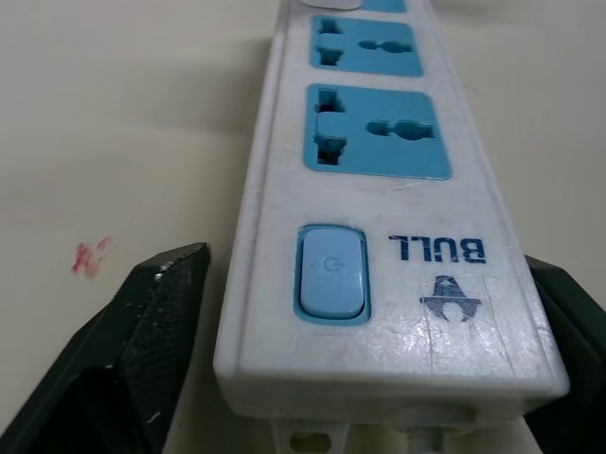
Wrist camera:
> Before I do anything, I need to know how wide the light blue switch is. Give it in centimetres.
1.2 centimetres
